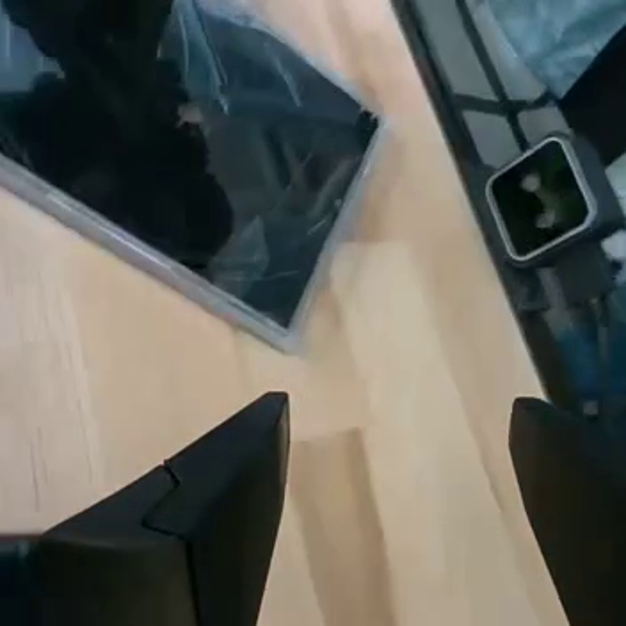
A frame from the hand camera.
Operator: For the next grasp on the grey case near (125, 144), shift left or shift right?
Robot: left
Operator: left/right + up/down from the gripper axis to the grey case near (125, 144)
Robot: 87 mm left / 47 mm up
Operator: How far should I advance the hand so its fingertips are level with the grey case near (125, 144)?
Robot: about 99 mm
